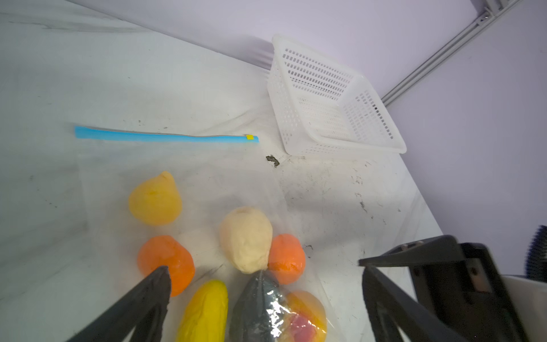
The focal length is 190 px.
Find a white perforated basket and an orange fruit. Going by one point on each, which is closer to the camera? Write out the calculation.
White perforated basket: at (333, 118), depth ~ 58.0 cm
Orange fruit: at (287, 255), depth ~ 25.5 cm
Depths: 25.5 < 58.0
Closer: orange fruit
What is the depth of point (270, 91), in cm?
45.9
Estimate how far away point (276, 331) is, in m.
0.202
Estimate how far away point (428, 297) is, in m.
0.188
